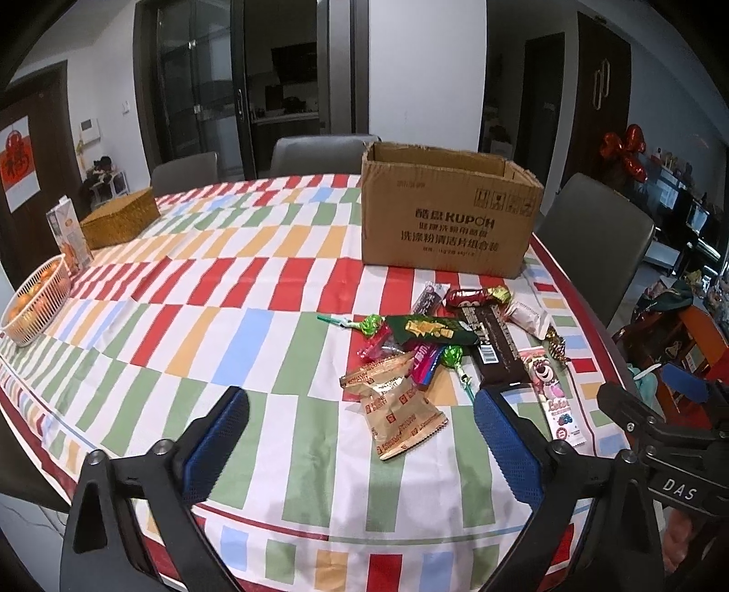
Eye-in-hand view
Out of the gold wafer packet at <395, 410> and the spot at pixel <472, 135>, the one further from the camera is the spot at pixel <472, 135>.
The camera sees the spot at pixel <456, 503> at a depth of 6.6 in.
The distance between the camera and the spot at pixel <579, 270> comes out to 25.5 in.
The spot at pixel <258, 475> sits 7.3 in from the camera.
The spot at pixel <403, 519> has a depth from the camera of 6.3 in.
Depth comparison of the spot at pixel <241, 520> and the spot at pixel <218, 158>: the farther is the spot at pixel <218, 158>.
